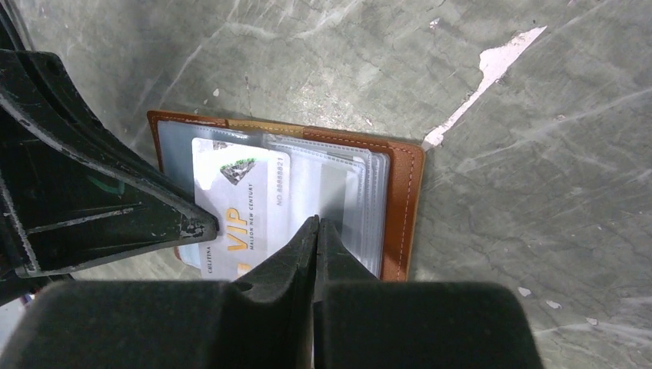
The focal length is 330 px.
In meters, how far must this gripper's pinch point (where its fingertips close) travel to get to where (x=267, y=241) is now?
0.04

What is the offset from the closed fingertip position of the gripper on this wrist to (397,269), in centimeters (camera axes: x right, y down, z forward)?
(3.6, 2.1, 0.5)

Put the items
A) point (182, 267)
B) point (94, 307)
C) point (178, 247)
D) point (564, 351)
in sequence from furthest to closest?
1. point (182, 267)
2. point (178, 247)
3. point (564, 351)
4. point (94, 307)

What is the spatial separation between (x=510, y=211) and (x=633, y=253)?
0.04 metres

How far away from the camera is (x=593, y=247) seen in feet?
0.39

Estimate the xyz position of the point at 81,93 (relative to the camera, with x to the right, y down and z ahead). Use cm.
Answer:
(-18.2, -6.5, 24.0)

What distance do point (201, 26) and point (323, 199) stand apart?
0.357ft

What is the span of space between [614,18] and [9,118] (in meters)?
0.23

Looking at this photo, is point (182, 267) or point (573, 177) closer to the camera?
point (573, 177)

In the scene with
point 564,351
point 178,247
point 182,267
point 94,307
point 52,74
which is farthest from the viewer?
point 182,267

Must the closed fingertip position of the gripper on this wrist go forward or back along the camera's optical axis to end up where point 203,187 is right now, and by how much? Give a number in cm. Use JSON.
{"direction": "forward", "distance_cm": 2.8}

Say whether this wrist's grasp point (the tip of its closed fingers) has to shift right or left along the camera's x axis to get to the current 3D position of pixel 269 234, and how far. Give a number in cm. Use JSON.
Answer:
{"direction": "left", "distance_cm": 2.6}

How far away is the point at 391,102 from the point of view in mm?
136

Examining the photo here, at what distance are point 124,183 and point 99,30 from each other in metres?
0.12

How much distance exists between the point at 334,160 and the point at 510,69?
0.07 m

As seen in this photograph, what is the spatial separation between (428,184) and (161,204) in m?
0.13

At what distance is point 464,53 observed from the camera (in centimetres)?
11.8

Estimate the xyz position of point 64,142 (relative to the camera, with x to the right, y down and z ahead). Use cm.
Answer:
(-11.8, -1.8, 14.5)

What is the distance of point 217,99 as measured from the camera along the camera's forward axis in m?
0.18

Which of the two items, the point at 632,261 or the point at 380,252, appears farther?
the point at 380,252

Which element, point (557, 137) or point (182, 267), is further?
point (182, 267)

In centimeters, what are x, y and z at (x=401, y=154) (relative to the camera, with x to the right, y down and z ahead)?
(2.9, -1.2, 13.7)

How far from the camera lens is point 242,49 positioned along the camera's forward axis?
0.16 meters

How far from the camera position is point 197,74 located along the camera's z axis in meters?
0.18

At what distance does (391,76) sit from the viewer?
13.2 cm

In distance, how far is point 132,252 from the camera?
17.0 cm

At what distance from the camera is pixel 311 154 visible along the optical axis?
146 millimetres
